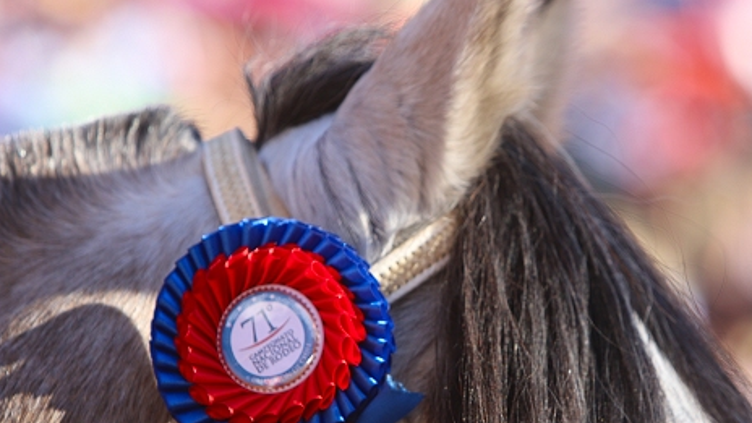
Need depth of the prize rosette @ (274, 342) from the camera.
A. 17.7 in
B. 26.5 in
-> B
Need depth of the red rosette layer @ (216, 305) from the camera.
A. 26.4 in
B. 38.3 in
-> A
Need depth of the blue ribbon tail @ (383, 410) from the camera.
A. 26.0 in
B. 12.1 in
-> A
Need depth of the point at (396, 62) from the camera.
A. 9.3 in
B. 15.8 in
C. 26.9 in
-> C
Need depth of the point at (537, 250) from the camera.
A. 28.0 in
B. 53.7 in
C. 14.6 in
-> A
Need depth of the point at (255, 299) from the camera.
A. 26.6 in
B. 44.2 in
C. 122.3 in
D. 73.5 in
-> A
